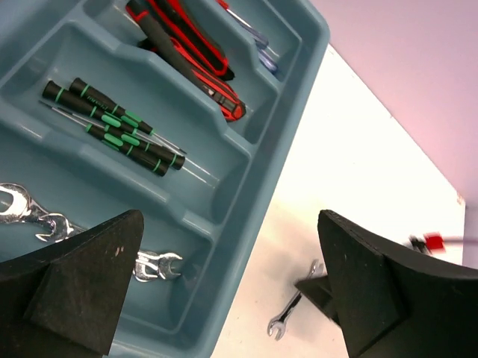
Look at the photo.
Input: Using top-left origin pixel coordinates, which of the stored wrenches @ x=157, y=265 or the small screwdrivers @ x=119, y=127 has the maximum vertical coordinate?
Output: the stored wrenches
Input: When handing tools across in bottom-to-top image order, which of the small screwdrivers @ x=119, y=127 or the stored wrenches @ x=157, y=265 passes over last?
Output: the small screwdrivers
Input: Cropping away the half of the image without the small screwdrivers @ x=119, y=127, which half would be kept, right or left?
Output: left
